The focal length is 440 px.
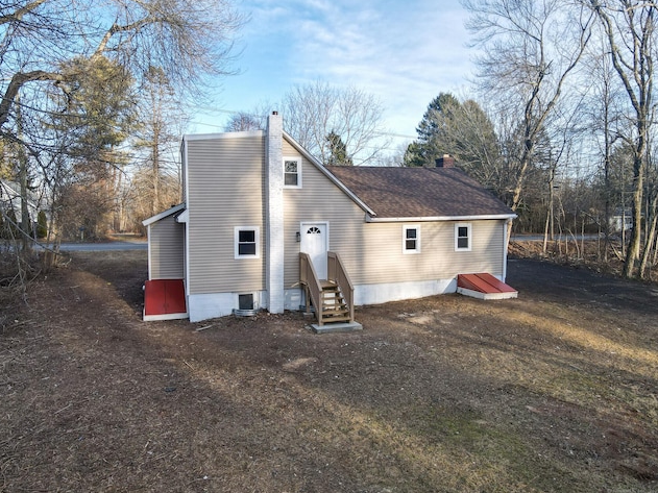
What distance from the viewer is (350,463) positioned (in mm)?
5209

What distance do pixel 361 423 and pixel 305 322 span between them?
19.7 ft

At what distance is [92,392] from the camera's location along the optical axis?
7039mm

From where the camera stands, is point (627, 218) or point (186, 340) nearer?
point (186, 340)

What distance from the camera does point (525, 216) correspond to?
4017 cm

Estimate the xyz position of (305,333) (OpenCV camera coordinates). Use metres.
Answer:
(-0.61, 2.21, 11.12)

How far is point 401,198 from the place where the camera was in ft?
52.4

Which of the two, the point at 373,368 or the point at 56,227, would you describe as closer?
the point at 373,368

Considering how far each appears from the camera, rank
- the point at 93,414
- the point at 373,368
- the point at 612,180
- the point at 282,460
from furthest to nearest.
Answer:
1. the point at 612,180
2. the point at 373,368
3. the point at 93,414
4. the point at 282,460

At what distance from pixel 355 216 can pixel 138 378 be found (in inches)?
330

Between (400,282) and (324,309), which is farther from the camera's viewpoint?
(400,282)

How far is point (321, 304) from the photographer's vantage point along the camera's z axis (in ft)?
37.4

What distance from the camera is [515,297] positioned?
50.0ft

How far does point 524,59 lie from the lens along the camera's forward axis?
2410cm

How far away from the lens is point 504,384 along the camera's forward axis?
7822 millimetres

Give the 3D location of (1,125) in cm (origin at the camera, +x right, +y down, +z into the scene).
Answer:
(-612, -226, 813)

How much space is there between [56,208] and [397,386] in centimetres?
1223

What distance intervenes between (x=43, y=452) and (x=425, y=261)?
40.7ft

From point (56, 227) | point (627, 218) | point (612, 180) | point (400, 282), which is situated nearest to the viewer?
point (400, 282)

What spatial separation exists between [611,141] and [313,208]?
17.3 meters

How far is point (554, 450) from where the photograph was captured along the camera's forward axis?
5579 mm

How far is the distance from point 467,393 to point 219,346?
17.9 ft

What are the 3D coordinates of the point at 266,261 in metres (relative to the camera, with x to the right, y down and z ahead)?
(-1.87, 0.44, 13.01)
